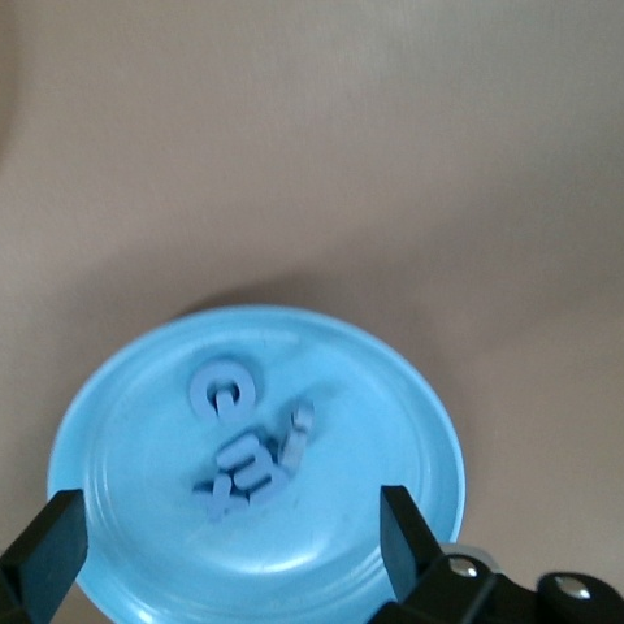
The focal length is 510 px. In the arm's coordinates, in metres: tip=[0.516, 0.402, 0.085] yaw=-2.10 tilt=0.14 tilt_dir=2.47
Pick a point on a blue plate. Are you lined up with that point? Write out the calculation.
Blue plate: pixel (294, 558)
Spot straight below the gripper: (245, 398)
Offset right in the picture ≈ 0.024 m
Offset up in the picture ≈ -0.094 m
Picture right, in the arm's axes = (cos(yaw), sin(yaw)) = (cos(-2.10), sin(-2.10)) = (-0.505, -0.863)
Picture up, in the arm's axes = (-sin(yaw), cos(yaw)) = (0.863, -0.505)
Move = offset right × picture right + offset up × picture up = 0.024 × (-0.505, -0.863) + (-0.094) × (0.863, -0.505) = (-0.093, 0.027) m
Target = tip + move = (0.516, 0.402) + (-0.093, 0.027) = (0.423, 0.429) m
Length of the move = √((-0.093)² + 0.027²) = 0.097 m
Lined up (within 0.02 m)? 0.097 ≥ 0.02, so no
